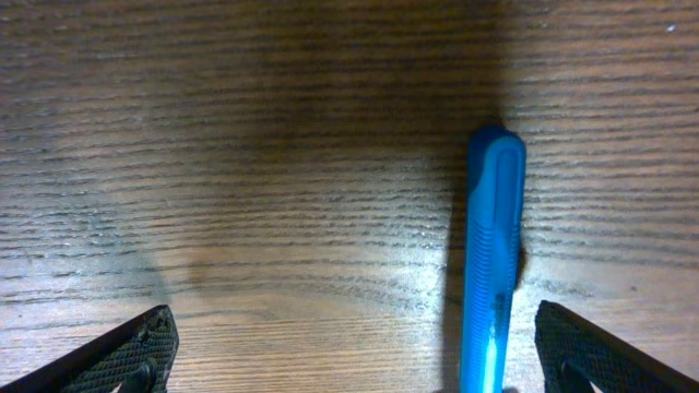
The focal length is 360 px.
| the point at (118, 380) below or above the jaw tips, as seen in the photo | below |
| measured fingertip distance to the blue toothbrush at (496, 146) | 6 centimeters |
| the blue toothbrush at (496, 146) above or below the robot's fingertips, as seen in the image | above |
